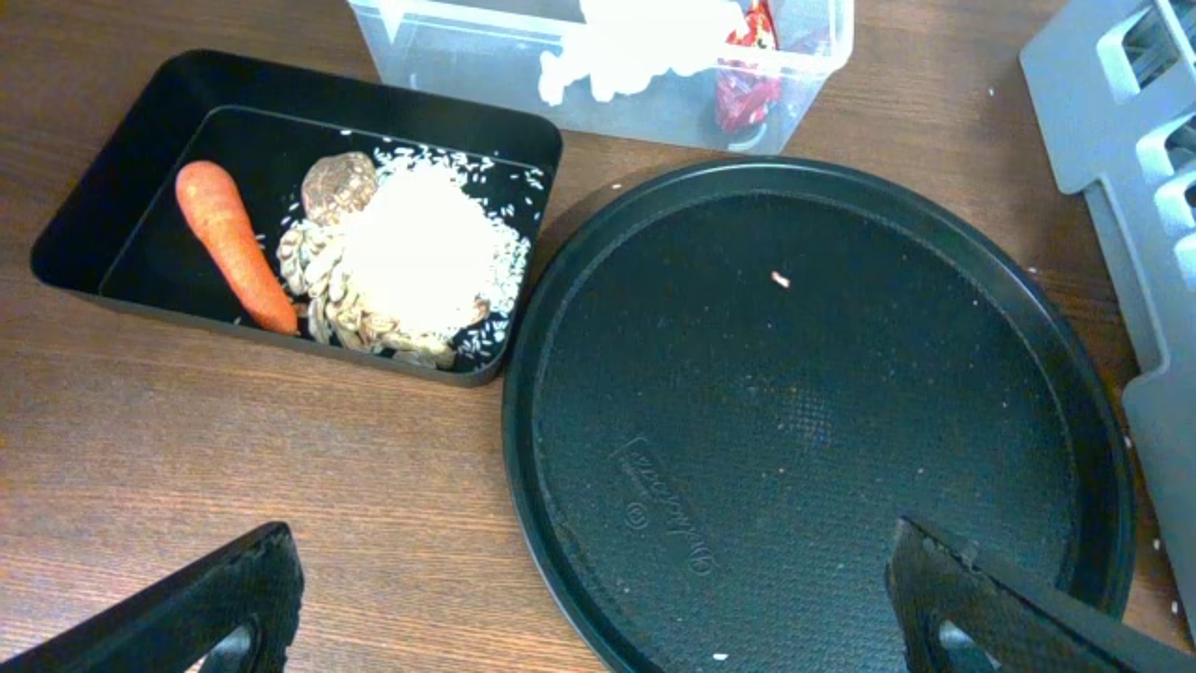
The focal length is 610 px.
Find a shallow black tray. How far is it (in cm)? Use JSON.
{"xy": [750, 412], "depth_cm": 36.4}
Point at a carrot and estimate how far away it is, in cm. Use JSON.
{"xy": [206, 193], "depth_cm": 35.4}
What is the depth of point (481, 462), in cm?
34.2
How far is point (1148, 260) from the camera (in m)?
0.386
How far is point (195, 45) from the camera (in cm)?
45.2
